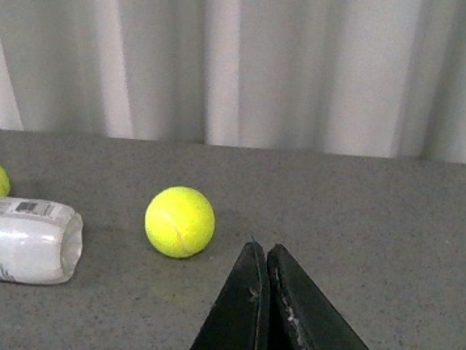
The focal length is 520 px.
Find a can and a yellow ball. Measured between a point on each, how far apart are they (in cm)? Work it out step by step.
Can: at (24, 240), depth ≈ 44.4 cm
Yellow ball: at (178, 214), depth ≈ 49.3 cm
Gap across the image ≈ 13.0 cm
Depth gap = 49.3 - 44.4 = 4.9 cm
Straight-line distance = √(gap across the image² + depth gap²) = √(13.0² + 4.9²) = 13.9 cm
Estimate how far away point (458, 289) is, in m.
0.486
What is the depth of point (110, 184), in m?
0.635
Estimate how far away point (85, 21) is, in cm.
66.5
